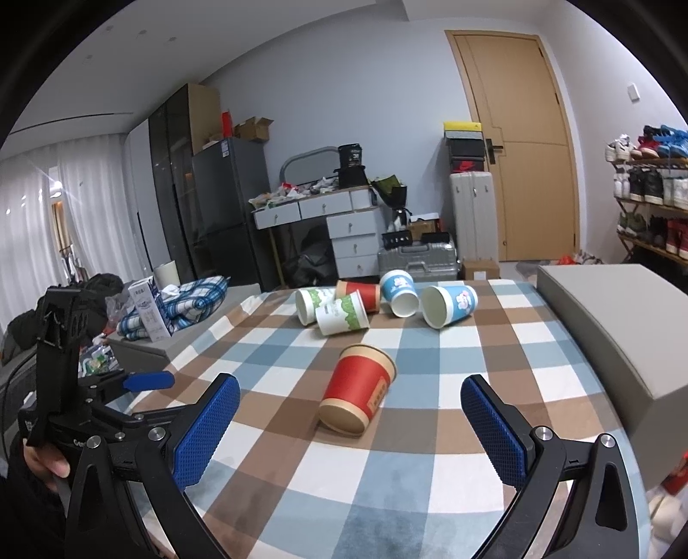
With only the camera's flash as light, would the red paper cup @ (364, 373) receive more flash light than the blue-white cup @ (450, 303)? yes
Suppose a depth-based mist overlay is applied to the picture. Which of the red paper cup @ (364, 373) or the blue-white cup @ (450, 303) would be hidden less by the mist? the red paper cup
